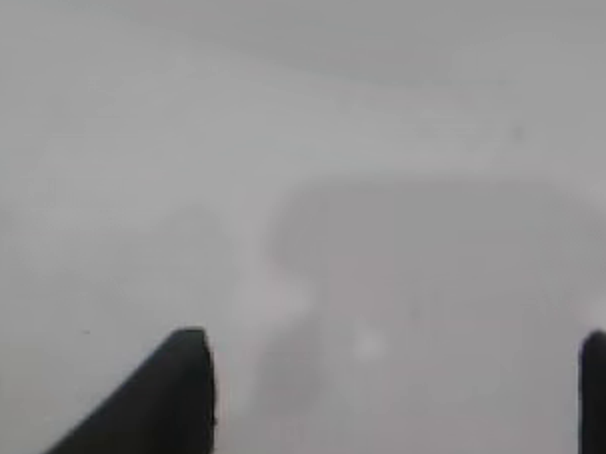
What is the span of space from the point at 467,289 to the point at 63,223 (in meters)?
0.090

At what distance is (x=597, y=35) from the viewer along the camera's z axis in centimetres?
21.6

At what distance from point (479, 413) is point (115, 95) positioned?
0.106m

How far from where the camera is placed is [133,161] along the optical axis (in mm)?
232

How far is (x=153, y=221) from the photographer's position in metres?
0.230

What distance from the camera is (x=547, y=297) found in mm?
213

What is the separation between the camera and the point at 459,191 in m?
0.219

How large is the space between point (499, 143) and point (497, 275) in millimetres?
28

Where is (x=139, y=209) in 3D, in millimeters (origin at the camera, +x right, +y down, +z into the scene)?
(-36, -4, 231)

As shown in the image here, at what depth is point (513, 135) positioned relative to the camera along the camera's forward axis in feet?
0.714

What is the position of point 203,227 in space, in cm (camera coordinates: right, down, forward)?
(-2.2, 0.0, 22.8)

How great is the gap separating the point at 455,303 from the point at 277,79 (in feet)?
0.207

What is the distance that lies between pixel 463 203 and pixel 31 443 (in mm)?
104

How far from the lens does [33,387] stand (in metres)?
0.231

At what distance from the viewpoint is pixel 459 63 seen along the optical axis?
0.221 meters

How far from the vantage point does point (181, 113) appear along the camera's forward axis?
0.759 ft

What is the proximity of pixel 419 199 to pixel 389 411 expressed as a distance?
0.147ft

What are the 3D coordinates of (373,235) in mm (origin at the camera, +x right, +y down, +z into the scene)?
(15, 2, 221)
